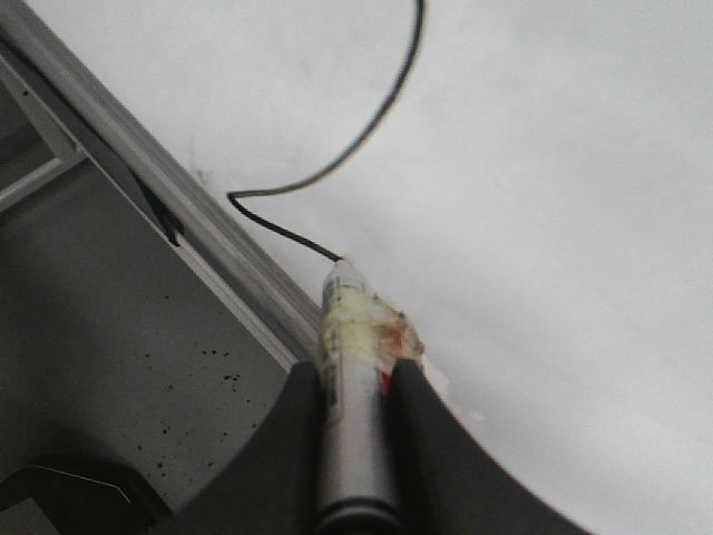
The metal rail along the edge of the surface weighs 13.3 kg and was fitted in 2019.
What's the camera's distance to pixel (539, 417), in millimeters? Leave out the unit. 179
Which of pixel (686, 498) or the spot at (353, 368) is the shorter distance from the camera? spot at (353, 368)
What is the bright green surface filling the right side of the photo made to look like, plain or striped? It's plain, but white rather than green
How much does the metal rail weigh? 13.3 kg
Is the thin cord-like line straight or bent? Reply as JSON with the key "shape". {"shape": "bent"}
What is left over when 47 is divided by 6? 5
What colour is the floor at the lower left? Dark grey
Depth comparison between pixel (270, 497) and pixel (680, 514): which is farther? pixel (680, 514)
